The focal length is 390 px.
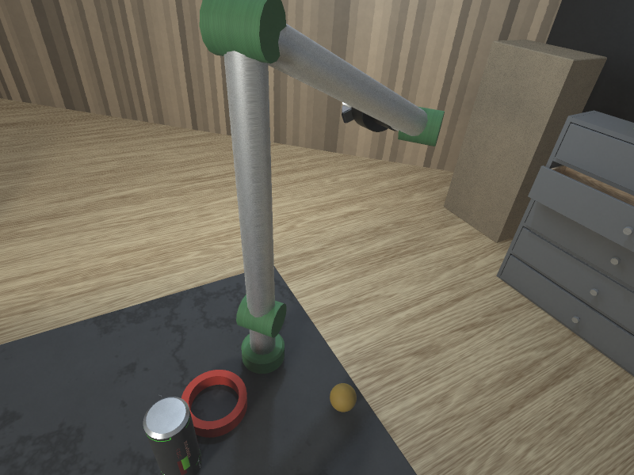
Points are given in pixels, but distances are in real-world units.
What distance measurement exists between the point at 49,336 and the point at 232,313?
0.327 meters

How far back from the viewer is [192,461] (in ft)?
1.656

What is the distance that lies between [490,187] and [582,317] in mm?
781

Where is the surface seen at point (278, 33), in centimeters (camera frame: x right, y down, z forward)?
(-3.7, -19.8, 37.4)

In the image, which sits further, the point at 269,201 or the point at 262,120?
the point at 269,201

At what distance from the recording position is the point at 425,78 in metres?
2.488

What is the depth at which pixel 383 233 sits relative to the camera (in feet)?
6.894

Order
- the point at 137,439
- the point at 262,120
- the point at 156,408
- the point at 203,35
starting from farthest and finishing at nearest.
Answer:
the point at 137,439
the point at 156,408
the point at 262,120
the point at 203,35

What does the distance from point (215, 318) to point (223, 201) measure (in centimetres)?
159.6

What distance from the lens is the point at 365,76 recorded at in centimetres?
48.7

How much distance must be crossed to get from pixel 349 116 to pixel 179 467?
0.667 metres

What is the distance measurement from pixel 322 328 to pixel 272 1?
52.36 inches

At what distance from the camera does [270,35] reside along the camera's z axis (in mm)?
360

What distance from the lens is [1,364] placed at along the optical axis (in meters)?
0.651

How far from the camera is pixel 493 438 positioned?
1.225m

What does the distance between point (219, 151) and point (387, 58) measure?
1323mm

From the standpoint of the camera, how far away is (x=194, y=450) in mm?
502

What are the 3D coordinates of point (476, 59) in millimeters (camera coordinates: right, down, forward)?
(975, -1087, 2356)

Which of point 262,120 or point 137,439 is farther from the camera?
point 137,439

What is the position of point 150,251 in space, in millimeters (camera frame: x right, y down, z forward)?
(-806, 67, 1864)

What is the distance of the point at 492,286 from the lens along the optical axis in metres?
1.810

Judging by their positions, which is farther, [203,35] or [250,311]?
[250,311]

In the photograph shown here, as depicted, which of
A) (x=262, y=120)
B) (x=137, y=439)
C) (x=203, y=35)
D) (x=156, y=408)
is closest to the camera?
(x=203, y=35)
